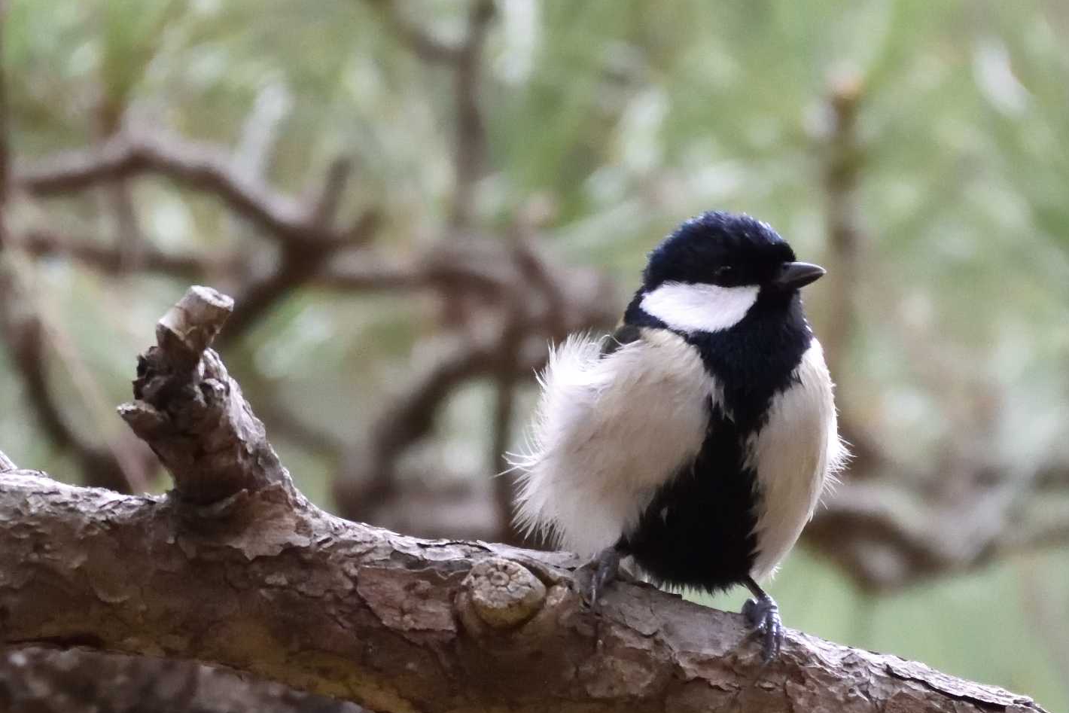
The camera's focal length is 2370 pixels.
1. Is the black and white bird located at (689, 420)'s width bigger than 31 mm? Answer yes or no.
Yes.
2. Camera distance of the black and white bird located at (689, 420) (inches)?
The range from the camera to the black and white bird located at (689, 420) is 18.5 in.
